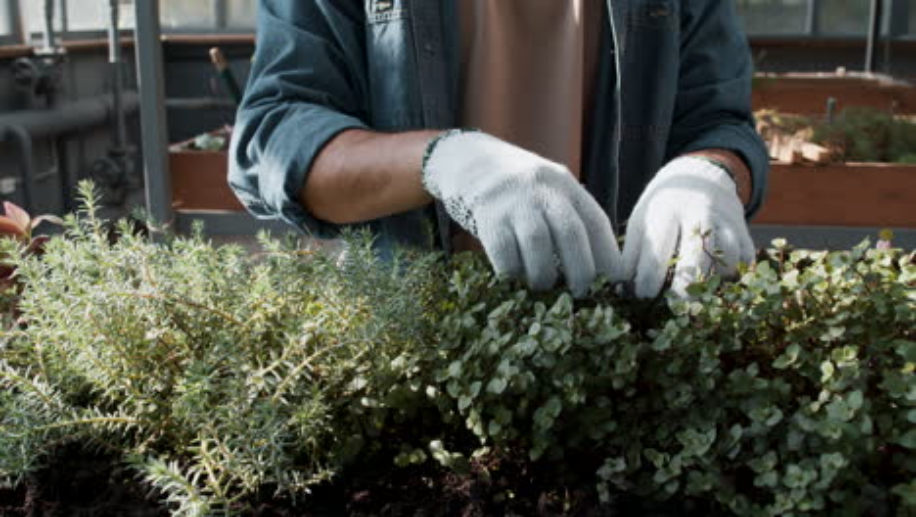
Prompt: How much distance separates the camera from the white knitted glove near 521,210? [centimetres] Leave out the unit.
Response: 113.6

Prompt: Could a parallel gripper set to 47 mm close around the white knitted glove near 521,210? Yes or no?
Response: no

